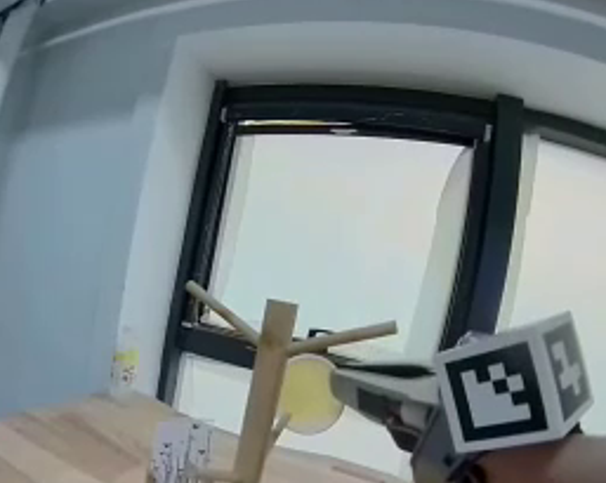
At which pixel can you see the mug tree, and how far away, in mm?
(267, 397), 211 mm

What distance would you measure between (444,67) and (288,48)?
0.431m

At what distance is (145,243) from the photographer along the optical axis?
0.945m

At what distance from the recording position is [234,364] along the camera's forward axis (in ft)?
3.520

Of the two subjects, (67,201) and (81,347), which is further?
(67,201)

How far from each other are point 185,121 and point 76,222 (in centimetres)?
46.5

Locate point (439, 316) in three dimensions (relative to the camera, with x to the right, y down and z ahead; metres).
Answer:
(0.406, 0.207, 1.033)

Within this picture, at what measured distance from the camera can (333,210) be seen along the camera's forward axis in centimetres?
116.1

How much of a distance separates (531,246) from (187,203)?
3.492 ft

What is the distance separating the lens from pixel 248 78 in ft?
4.039

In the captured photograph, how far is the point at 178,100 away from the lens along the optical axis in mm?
1037

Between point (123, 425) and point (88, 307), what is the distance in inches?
17.16

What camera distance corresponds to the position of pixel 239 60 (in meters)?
1.119

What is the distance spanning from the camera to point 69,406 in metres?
0.636

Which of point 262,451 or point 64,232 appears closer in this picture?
point 262,451

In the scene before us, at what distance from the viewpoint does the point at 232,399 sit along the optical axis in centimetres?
109.0

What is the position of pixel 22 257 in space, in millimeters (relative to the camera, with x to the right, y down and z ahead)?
(-973, 9, 1018)

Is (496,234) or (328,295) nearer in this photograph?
(496,234)
